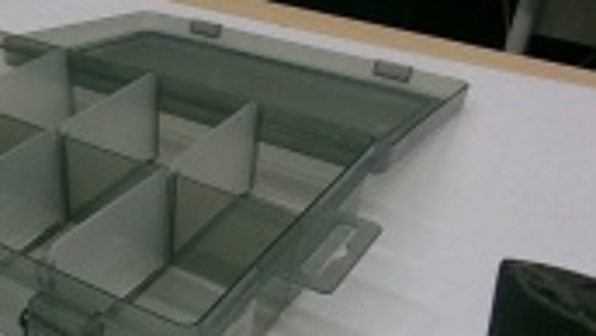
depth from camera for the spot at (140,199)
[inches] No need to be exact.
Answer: 10 inches
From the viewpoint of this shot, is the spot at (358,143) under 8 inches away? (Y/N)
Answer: N
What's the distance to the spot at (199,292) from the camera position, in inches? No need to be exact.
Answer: 10 inches
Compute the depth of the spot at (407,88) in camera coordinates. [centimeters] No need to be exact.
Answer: 42 centimeters
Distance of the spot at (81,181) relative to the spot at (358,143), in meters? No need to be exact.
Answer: 0.10 meters
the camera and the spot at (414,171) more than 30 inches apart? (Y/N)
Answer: N
